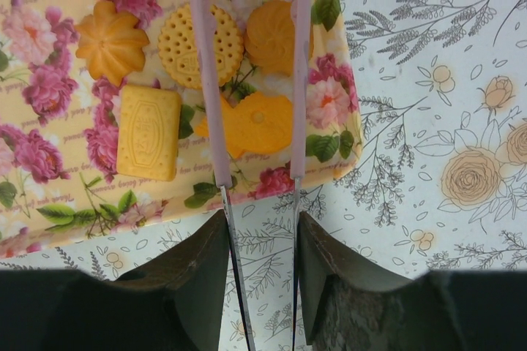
What is the camera-relative position of the stamped rectangular biscuit, in metres, with the axes x right, y down, z forward? -> -0.068, -0.044, 0.187
